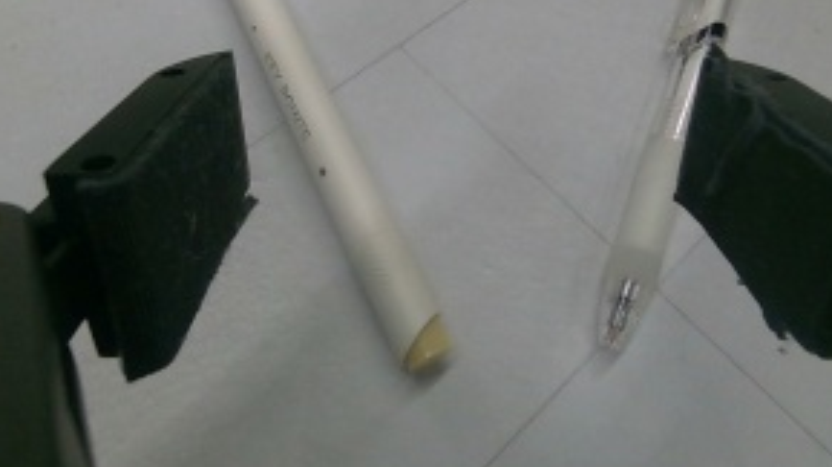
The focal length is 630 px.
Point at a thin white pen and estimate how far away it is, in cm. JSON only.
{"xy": [378, 255], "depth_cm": 14.4}
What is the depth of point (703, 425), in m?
0.133
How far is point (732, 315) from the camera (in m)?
0.145
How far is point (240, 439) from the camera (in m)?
0.128
